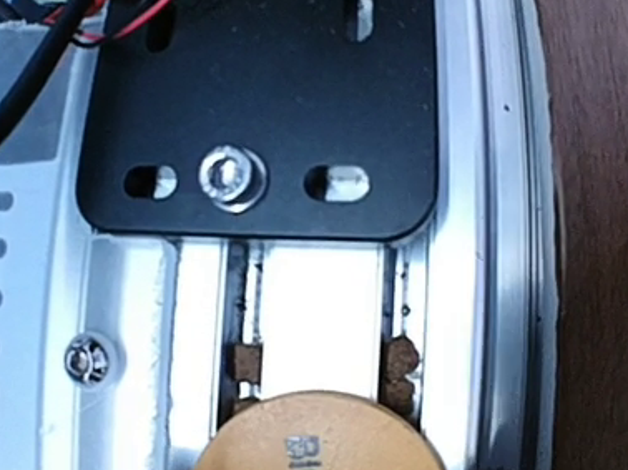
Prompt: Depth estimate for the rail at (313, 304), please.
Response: 103 millimetres

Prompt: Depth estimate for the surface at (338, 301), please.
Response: 102 millimetres

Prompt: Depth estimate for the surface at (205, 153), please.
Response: 102 millimetres

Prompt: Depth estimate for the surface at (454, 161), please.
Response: 102 millimetres

